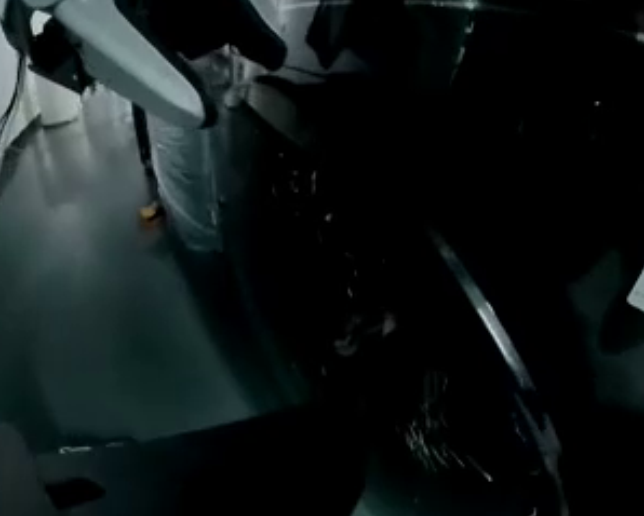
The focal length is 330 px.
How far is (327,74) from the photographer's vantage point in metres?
0.19

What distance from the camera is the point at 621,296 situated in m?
0.08

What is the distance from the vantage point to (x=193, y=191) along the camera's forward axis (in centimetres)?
81.3

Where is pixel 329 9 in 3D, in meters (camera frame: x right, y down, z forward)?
(-0.007, -0.144, 0.170)

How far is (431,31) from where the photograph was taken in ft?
0.37

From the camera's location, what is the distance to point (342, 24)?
16.4 cm

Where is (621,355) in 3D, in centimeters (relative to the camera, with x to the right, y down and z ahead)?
(10.5, 3.9, 8.3)

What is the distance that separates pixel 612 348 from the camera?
0.09 meters

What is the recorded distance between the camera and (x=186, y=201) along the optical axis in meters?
0.86

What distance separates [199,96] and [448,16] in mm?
124

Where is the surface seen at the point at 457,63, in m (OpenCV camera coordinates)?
(0.047, -0.077, 0.108)

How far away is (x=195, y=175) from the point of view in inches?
30.63

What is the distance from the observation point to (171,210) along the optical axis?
946mm
